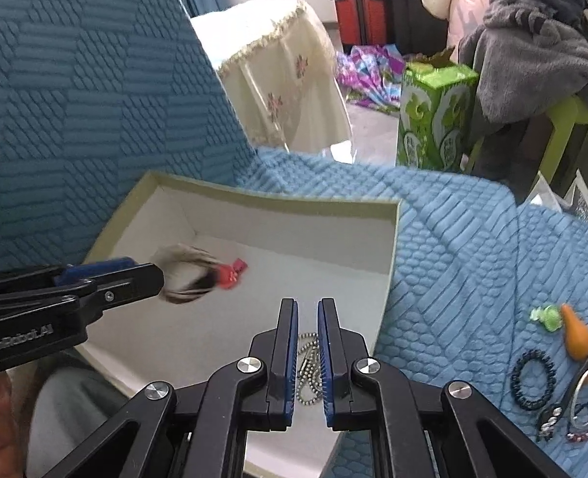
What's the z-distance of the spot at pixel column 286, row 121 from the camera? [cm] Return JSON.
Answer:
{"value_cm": 55.5}
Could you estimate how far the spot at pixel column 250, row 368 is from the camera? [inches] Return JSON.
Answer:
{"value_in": 3.1}
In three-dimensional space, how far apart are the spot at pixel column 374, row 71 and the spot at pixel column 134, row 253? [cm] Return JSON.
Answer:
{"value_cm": 119.6}
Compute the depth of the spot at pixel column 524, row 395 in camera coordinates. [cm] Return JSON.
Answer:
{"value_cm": 17.1}
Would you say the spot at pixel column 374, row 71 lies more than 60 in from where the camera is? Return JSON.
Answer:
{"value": false}
